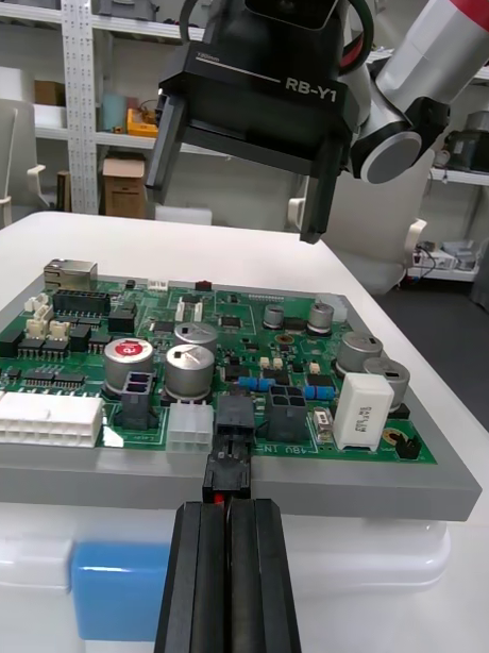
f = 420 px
Tell me the distance from the viewpoint to the surface at x=368, y=431. -> about 14 cm
Tell me the distance from the viewpoint to the harness plug at x=228, y=475. -> about 11 cm
Tell me the distance from the viewpoint to the surface at x=233, y=255. -> about 84 cm
